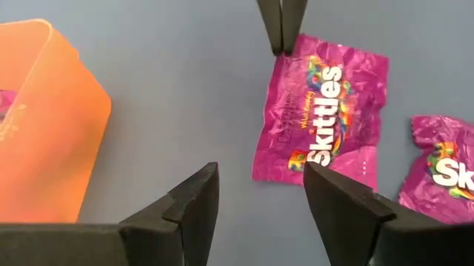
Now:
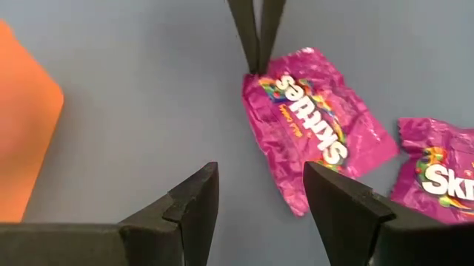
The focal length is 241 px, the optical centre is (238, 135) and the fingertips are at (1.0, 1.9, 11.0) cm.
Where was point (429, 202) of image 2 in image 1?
[439, 193]
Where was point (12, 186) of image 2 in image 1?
[71, 187]
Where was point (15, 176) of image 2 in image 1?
[73, 178]
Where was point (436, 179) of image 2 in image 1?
[446, 172]
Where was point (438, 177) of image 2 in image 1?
[448, 170]
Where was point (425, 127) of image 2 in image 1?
[437, 124]
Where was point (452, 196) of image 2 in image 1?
[462, 187]
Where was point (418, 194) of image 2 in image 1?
[428, 186]
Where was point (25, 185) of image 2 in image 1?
[80, 186]
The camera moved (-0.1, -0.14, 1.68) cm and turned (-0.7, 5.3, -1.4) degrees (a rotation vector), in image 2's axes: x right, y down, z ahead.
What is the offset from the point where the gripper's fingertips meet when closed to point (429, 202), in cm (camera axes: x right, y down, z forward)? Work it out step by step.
In image 1: (439, 193)
Lens distortion: small
With the camera's turn undone = (439, 193) rotated by (0.7, -5.3, 1.4) degrees = (402, 190)
Disparity in x = 402 − 429 = -27 px
Pixels from centre = 402 − 238 = 164 px
Depth = (focal length × move right − pixels from centre × move ahead) ÷ disparity = (241 × (-0.1) − 164 × 1.68) ÷ (-27) = (-24.1 − 275.52) ÷ (-27) = -299.62 ÷ (-27) = 11.1 cm
Right of the camera = (x − centre x) × depth ÷ focal length = (429 − 238) × 11.1 ÷ 241 = 8.8 cm
Down from the camera = (y − centre y) × depth ÷ focal length = (202 − 135) × 11.1 ÷ 241 = 3.1 cm
Offset = (right, down, depth) − fingertips = (8.8, 3.1, 11.1) − (1.0, 1.9, 11.0) = (7.8, 1.2, 0.1) cm
Between the fingers? no
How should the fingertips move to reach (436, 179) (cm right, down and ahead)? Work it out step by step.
In image 1: (446, 172)
Lens distortion: small
With the camera's turn undone = (446, 172) rotated by (0.7, -5.3, 1.4) degrees = (409, 171)
Disparity in x = 409 − 436 = -27 px
Pixels from centre = 409 − 238 = 171 px
Depth = (focal length × move right − pixels from centre × move ahead) ÷ disparity = (241 × (-0.1) − 171 × 1.68) ÷ (-27) = (-24.1 − 287.28) ÷ (-27) = -311.38 ÷ (-27) = 11.5 cm
Right of the camera ≈ 9.6 cm
Down from the camera ≈ 2.1 cm
Offset = (right, down, depth) − fingertips = (9.6, 2.1, 11.5) − (1.0, 1.9, 11.0) = (8.6, 0.2, 0.5) cm
Between the fingers? no
